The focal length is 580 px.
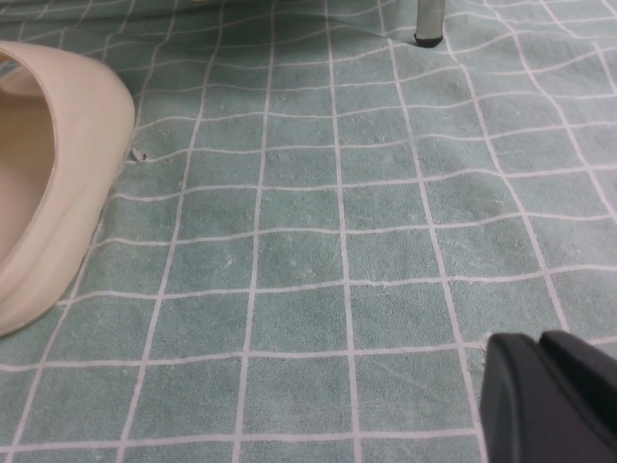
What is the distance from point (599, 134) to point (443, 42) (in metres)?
0.15

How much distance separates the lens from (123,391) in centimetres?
25.9

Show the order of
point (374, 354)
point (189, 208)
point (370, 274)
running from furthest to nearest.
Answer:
point (189, 208) → point (370, 274) → point (374, 354)

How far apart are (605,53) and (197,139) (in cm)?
30.3

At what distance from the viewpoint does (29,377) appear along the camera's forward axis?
268 millimetres

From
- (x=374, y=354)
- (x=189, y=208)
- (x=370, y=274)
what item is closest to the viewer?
(x=374, y=354)

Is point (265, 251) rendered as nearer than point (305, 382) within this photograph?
No

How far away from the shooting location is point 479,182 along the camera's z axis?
343 millimetres

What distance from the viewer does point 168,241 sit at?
0.33 metres

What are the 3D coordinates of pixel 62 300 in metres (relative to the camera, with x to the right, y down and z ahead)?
(-0.128, 0.036, 0.302)

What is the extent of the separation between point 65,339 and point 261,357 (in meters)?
0.10

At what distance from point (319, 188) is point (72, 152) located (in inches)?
5.57

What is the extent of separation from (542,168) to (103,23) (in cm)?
42.5

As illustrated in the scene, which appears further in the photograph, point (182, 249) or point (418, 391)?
point (182, 249)

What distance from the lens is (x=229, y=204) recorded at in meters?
0.35

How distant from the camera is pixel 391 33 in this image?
1.595 feet

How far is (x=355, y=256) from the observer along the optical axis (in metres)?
0.31

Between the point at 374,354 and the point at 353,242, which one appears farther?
the point at 353,242

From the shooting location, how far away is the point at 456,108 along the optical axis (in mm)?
401

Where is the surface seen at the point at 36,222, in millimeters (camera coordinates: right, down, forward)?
(-136, -5, 292)

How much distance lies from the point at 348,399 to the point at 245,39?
35.8cm

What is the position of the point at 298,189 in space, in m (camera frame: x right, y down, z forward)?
(-0.006, -0.025, 0.352)

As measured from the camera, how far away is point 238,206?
1.131 feet
